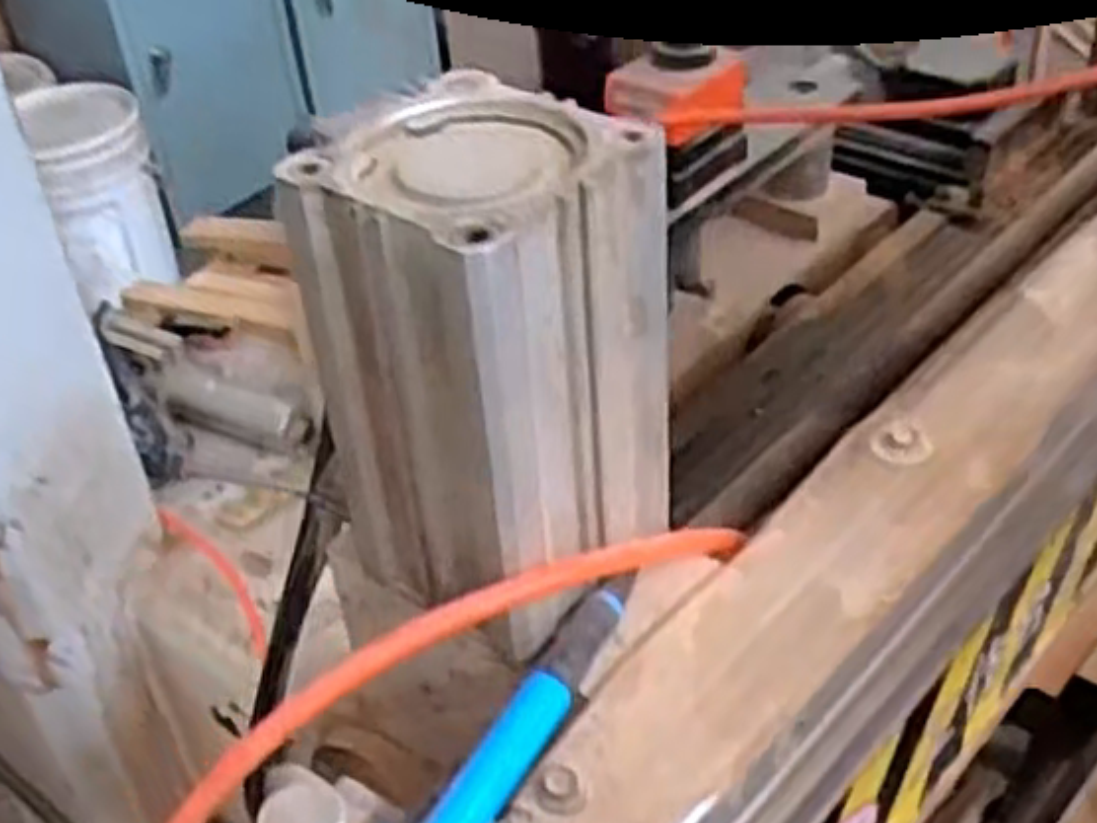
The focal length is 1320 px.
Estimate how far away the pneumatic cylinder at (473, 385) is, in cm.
31.6
